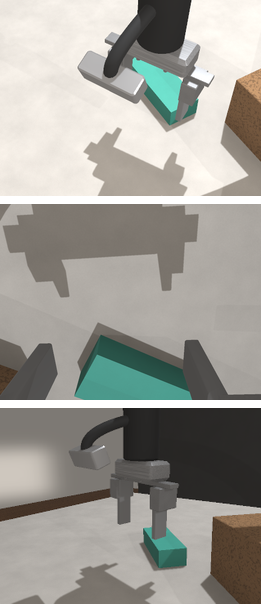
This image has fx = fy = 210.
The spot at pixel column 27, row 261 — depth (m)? ~0.162 m
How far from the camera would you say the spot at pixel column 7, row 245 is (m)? ~0.157 m
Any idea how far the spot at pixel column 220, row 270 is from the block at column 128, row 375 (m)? ~0.114 m
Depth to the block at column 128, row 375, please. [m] ~0.168 m
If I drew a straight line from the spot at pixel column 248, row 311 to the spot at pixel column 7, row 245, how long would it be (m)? ~0.207 m
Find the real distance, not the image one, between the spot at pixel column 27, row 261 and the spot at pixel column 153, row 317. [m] ~0.112 m
